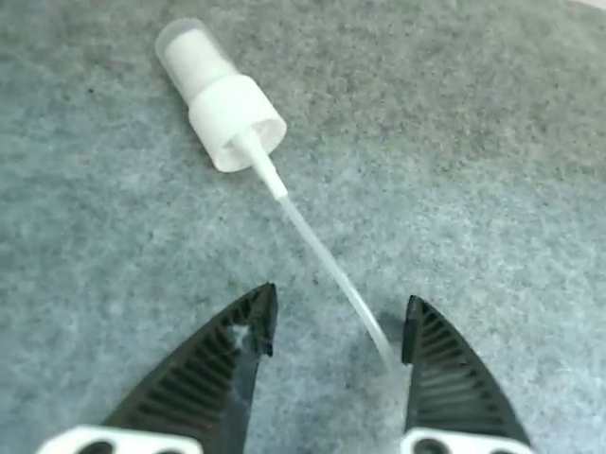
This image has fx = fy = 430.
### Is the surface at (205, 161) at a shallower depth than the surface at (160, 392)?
no

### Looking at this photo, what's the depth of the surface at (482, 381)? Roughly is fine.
9 centimetres

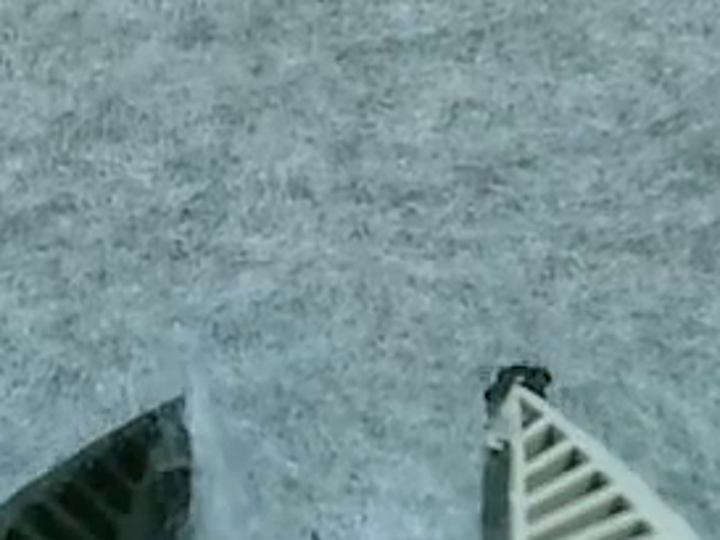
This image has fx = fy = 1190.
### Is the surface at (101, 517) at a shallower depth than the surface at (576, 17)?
yes

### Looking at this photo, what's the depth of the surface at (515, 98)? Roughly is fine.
19 centimetres

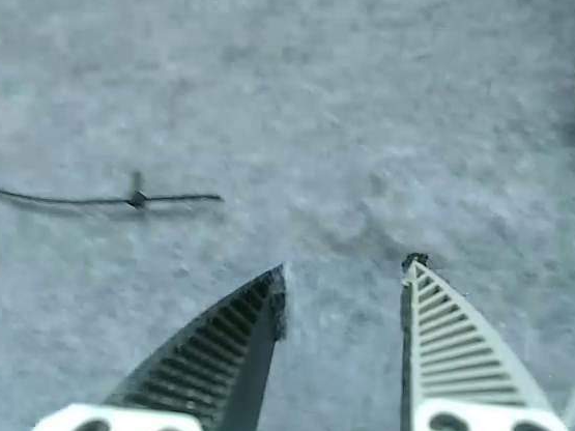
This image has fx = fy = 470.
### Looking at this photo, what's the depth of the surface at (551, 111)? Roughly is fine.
15 centimetres

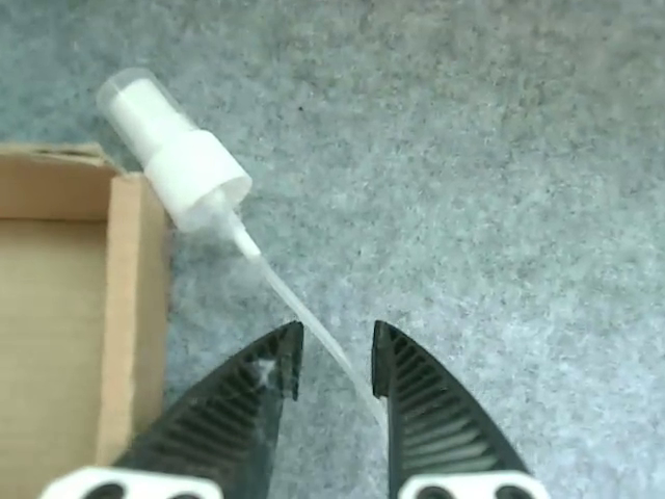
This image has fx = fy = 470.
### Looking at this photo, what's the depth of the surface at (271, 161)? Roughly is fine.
15 centimetres

